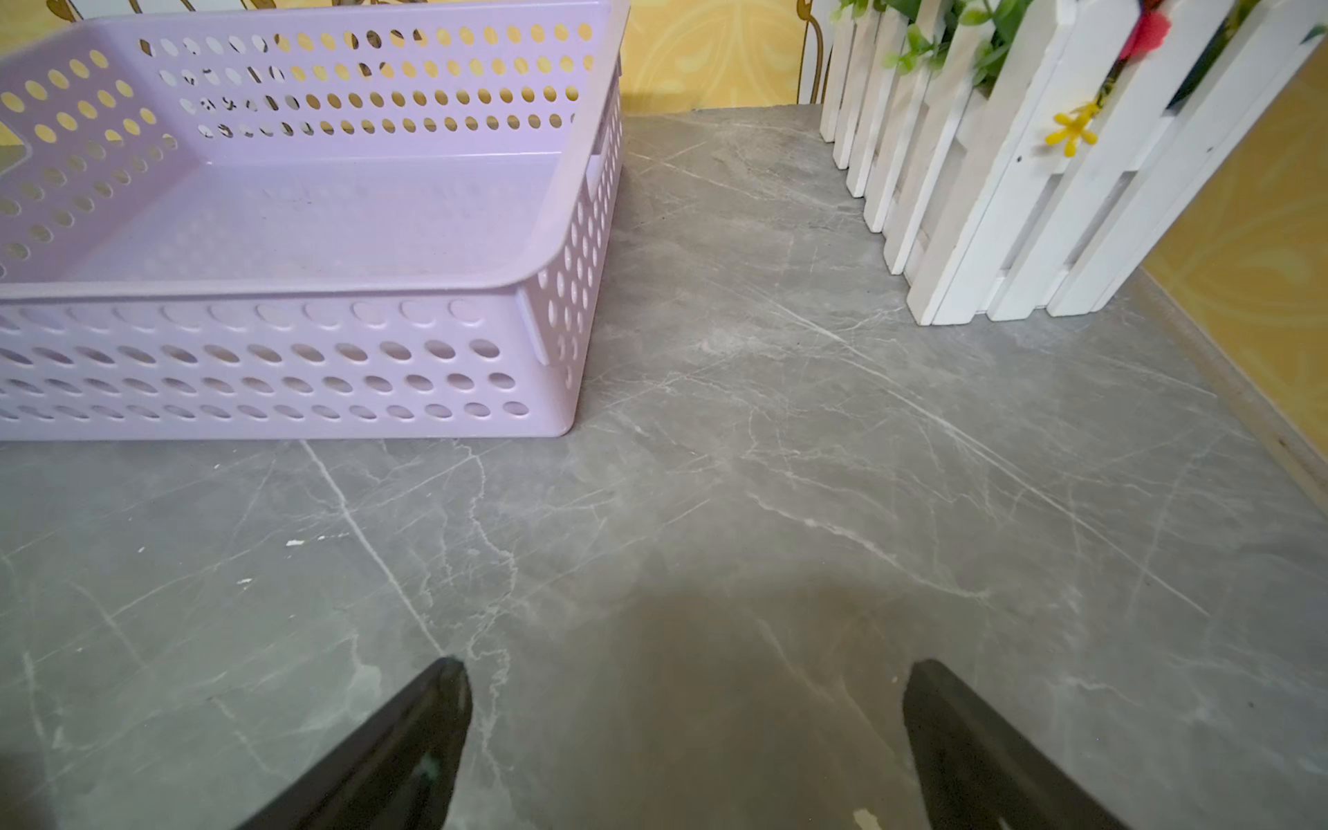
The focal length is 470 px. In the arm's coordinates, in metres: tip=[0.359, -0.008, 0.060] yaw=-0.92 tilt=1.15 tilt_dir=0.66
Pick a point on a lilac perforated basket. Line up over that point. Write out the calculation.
Lilac perforated basket: pixel (306, 203)
Where the gripper would land: (682, 728)
Error right in the image ≈ -0.245 m
Error up in the image ≈ 0.271 m
Image right, in the arm's axes = (cos(yaw), sin(yaw)) = (cos(-0.92), sin(-0.92)) = (0.606, -0.796)
Image up, in the arm's axes = (-sin(yaw), cos(yaw)) = (0.796, 0.606)
Move = error right × image right + error up × image up = -0.245 × (0.606, -0.796) + 0.271 × (0.796, 0.606) = (0.067, 0.359) m
New position = tip + move = (0.359, -0.008) + (0.067, 0.359) = (0.426, 0.351) m
Length of the move = √(0.067² + 0.359²) = 0.365 m
Lined up to begin with (within 0.02 m)? 0.365 ≥ 0.02, so no
